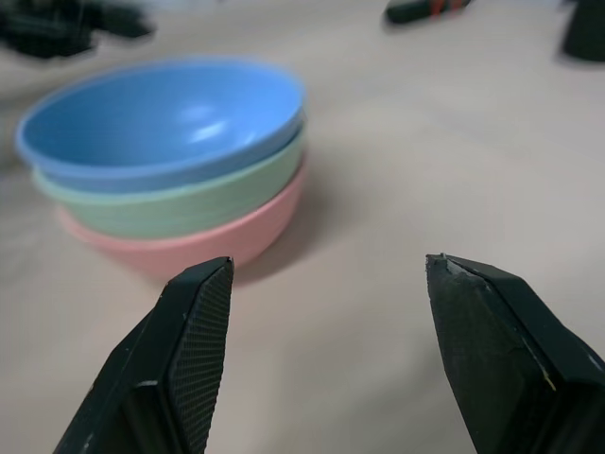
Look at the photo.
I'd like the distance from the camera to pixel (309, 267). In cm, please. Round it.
Depth: 21 centimeters.
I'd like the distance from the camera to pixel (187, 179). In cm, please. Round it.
Depth: 15 centimeters.
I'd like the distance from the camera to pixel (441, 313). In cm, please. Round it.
Depth: 9 centimeters.
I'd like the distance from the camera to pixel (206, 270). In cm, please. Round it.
Depth: 9 centimeters.
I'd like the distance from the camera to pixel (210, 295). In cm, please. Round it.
Depth: 8 centimeters.
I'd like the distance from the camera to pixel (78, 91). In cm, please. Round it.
Depth: 21 centimeters.
